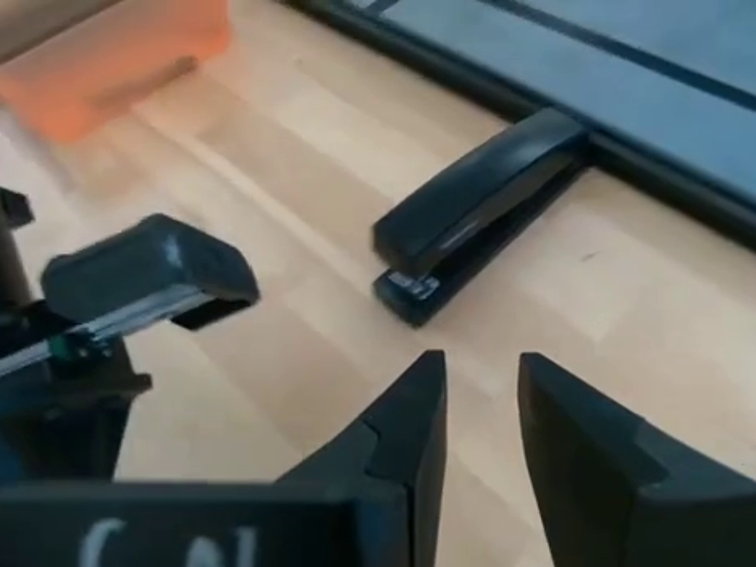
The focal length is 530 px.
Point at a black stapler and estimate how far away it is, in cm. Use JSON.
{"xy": [443, 233], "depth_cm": 25.2}
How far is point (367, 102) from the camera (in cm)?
38.1
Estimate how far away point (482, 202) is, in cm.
26.4
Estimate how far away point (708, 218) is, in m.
0.297
